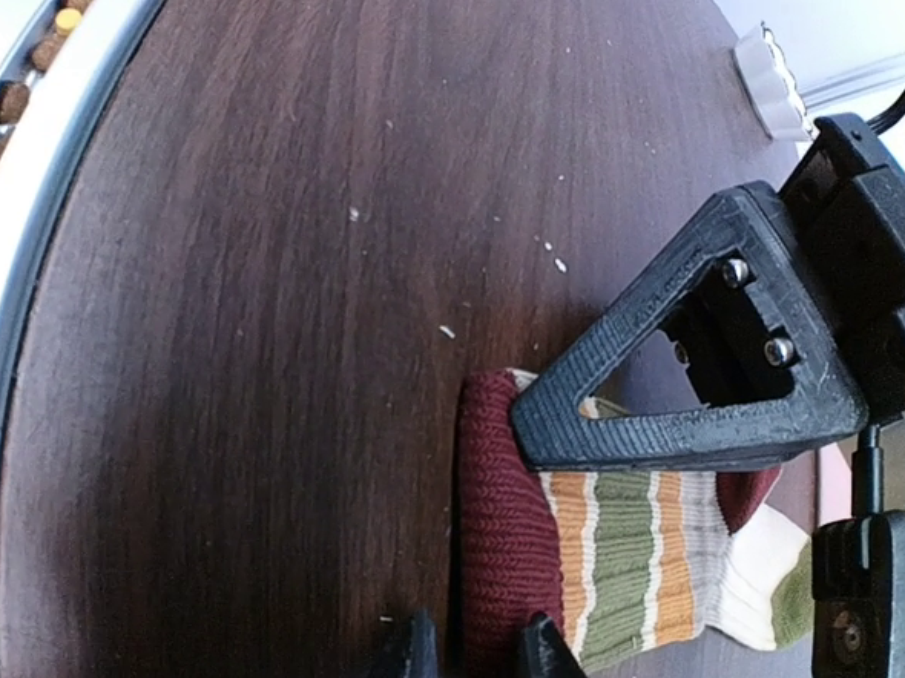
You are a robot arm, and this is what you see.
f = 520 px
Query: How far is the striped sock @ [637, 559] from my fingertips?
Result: About 75 millimeters.
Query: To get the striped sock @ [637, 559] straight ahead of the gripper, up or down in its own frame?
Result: Down.
